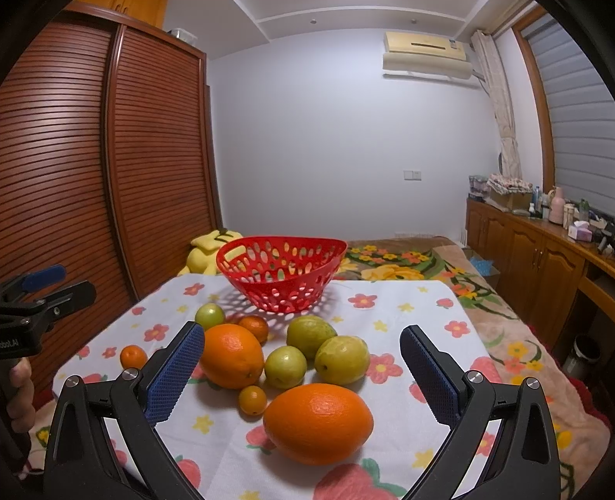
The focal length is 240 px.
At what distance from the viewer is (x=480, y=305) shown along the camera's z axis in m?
0.756

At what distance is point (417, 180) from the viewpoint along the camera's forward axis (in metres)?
1.982

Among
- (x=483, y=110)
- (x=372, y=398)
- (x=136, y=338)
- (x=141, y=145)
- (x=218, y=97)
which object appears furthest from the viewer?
(x=218, y=97)

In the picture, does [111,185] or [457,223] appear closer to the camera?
[111,185]

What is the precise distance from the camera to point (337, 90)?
1.828m

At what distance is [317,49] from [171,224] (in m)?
2.053

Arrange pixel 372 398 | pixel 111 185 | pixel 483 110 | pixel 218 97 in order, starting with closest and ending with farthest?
1. pixel 372 398
2. pixel 111 185
3. pixel 483 110
4. pixel 218 97

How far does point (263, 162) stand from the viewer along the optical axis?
2.195 metres

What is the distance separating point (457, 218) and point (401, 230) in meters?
0.616

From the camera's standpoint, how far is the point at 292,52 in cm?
174.2

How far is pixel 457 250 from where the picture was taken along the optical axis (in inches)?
50.93

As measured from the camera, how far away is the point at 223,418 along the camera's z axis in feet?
0.672

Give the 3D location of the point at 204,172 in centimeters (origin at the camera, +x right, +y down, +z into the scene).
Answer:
(-61.5, -47.0, 129.6)

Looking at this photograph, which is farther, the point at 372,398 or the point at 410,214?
the point at 410,214

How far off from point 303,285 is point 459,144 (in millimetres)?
2271

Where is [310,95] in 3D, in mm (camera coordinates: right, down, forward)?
(33, -1429, 1886)

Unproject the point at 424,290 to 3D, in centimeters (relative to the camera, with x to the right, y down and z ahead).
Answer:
(23.7, 8.0, 44.0)

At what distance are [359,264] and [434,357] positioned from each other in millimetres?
1218

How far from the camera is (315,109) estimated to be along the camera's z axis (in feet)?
6.330

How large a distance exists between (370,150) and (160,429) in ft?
7.343

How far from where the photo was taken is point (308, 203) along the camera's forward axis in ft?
7.427

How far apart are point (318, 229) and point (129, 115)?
190.3 cm

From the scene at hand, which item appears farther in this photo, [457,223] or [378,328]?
[457,223]
